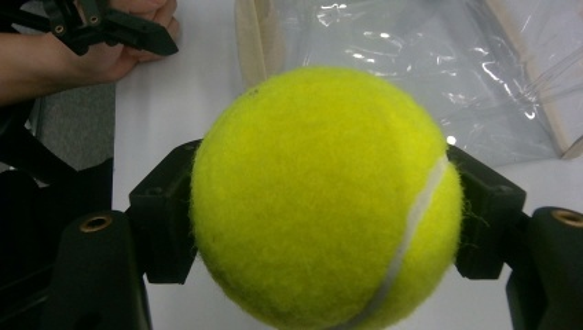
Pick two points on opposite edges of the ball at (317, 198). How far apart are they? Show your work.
True span ≈ 6.9 cm
Opposite edges: (191, 198), (462, 198)
Span in pixels = 462 − 191 = 271 px
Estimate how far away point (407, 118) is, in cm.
7.4
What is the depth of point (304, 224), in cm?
6.3
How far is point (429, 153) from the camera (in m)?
0.07
